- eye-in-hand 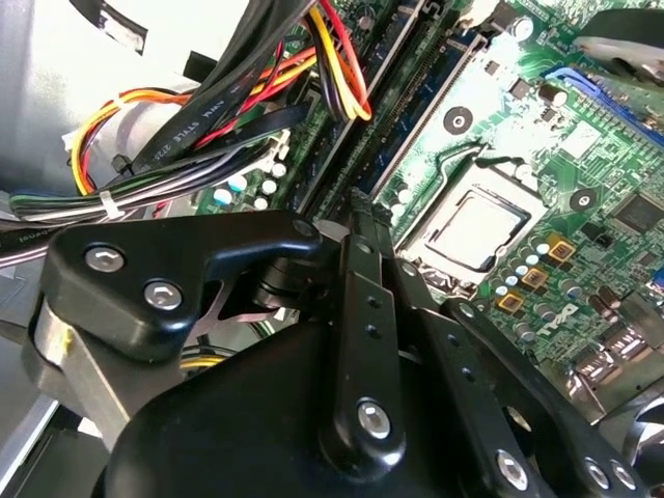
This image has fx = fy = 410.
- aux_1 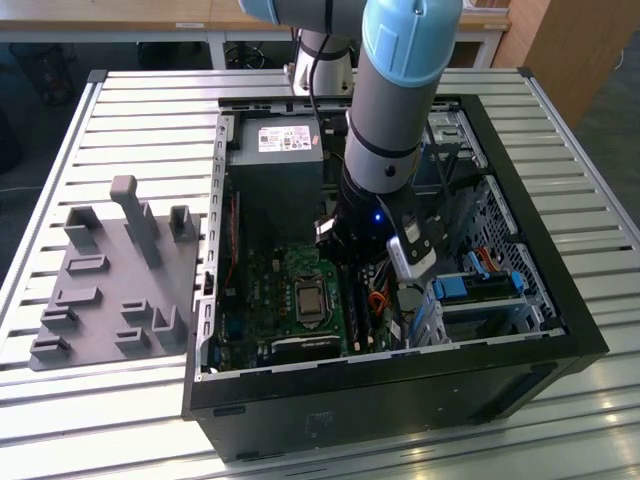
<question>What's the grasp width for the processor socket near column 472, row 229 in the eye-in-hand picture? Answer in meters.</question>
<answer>0.055 metres or so.</answer>
